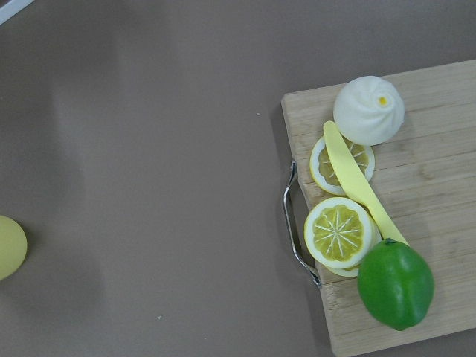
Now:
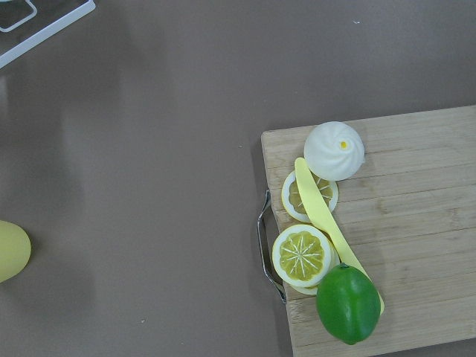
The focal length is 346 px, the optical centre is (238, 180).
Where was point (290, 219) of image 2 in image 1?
[321, 193]
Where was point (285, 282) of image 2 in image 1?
[320, 265]
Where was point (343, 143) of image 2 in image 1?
[382, 99]
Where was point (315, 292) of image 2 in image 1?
[356, 273]
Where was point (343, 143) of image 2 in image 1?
[383, 99]
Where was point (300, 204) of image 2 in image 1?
[332, 174]
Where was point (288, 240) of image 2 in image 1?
[321, 216]
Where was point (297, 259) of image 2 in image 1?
[334, 237]
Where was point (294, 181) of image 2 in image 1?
[324, 149]
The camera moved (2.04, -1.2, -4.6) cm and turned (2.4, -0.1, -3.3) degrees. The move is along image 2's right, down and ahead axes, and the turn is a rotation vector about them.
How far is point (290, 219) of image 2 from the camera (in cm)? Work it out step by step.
In image 1: (321, 193)
Lens distortion: small
Without the rotation = (321, 193) rotated by (-2.4, 0.1, 3.3) degrees = (321, 212)
Parallax in x = 321 - 290 = 31 px
Pixels from centre = 321 - 238 = 83 px
Depth = (focal length · move right - pixels from centre · move ahead) / parallax = (346 · 2.04 - 83 · (-4.6)) / 31 = (705.84 - (-381.8)) / 31 = 1087.64 / 31 = 35.1 cm
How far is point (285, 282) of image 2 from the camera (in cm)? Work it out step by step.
In image 1: (320, 265)
Lens distortion: small
Without the rotation = (320, 265) rotated by (-2.4, 0.1, 3.3) degrees = (316, 285)
Parallax in x = 316 - 285 = 31 px
Pixels from centre = 316 - 238 = 78 px
Depth = (focal length · move right - pixels from centre · move ahead) / parallax = (346 · 2.04 - 78 · (-4.6)) / 31 = (705.84 - (-358.8)) / 31 = 1064.64 / 31 = 34.3 cm
